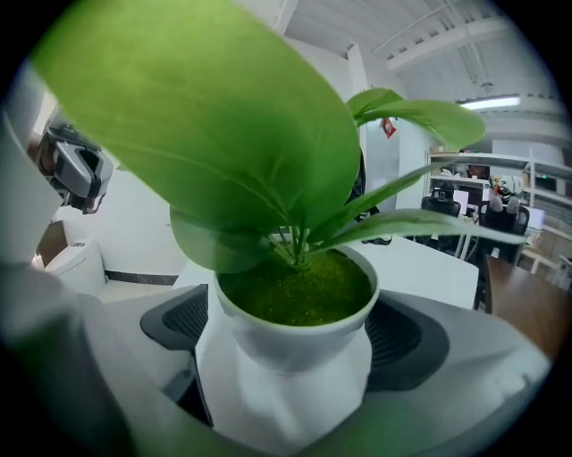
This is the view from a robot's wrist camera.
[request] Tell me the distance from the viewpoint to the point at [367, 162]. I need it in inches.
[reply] Approximately 24.4 inches.
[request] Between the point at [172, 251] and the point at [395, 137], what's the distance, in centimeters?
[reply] Estimated: 196.8 centimeters.
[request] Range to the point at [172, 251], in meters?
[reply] Roughly 0.999 meters from the viewpoint.
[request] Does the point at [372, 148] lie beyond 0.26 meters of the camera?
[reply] Yes
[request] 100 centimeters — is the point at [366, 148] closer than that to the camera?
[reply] Yes
